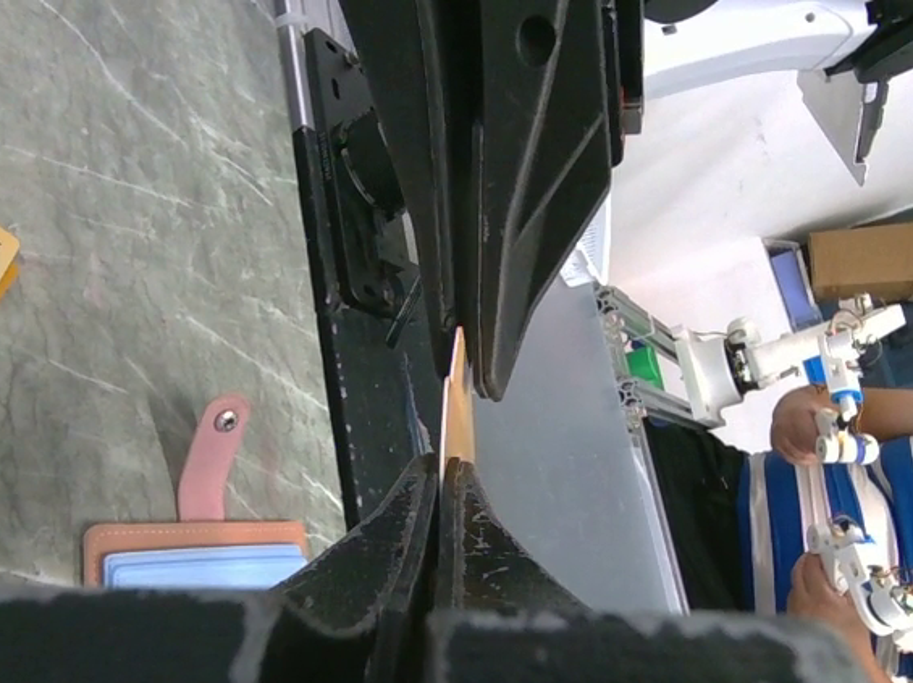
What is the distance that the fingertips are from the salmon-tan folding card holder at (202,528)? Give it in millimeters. 174 millimetres
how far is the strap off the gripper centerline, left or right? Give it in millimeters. 98 millimetres left
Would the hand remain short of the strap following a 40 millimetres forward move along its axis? yes
